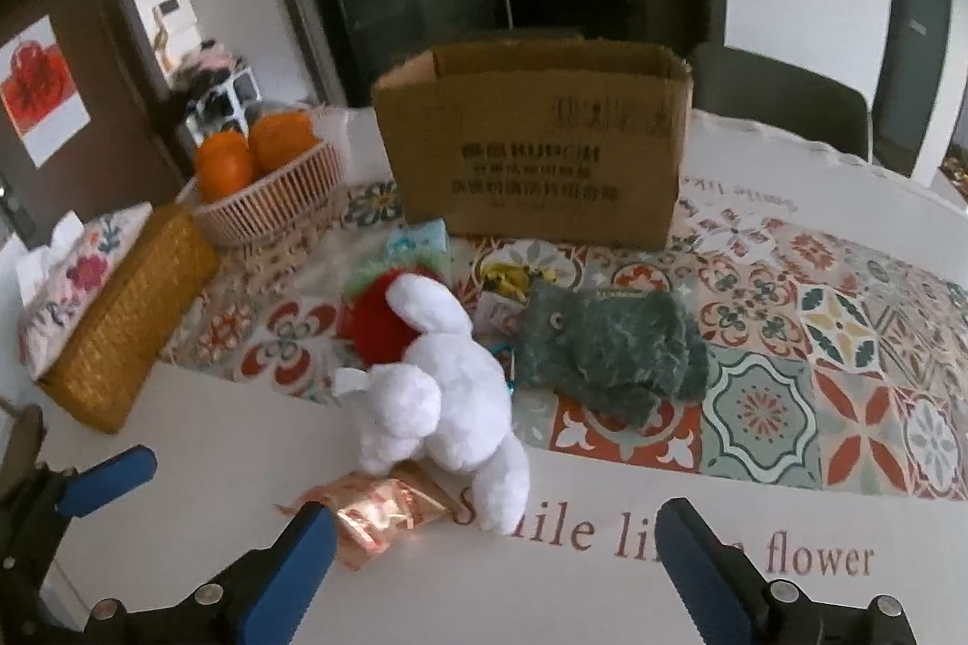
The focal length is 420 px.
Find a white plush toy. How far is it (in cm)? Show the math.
Position in the image: (440, 404)
Edge pixels: (360, 436), (506, 386)
Size in the image = √((506 - 360)² + (436 - 386)²) = 154 px
Actual size ≈ 8.2 cm
Distance from the camera = focal length × actual size / size in the image = 420 × 8.2 / 154 = 22.4 cm
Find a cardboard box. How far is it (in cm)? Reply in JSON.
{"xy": [558, 141], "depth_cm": 26.1}
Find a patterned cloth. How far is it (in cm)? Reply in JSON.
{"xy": [795, 394], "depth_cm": 24.3}
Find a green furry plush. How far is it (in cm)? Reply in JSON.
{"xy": [619, 351], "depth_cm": 24.1}
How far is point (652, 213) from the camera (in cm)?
29.3
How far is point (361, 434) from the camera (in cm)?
20.8
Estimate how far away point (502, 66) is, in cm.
32.8
